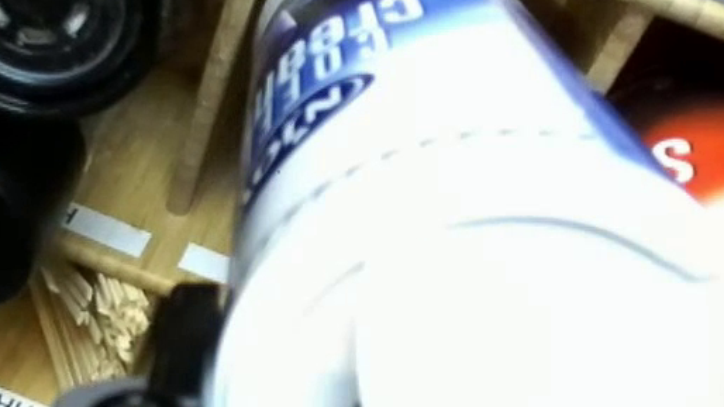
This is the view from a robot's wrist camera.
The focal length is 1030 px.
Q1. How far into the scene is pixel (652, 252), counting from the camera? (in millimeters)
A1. 139 millimeters

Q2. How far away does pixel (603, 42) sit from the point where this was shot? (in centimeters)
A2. 28.0 centimeters

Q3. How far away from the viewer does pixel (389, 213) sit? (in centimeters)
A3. 14.0 centimeters

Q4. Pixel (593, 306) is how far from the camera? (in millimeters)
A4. 141 millimeters

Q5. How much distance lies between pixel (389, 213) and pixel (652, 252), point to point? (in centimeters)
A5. 3.5 centimeters

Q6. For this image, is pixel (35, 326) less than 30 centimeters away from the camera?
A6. no

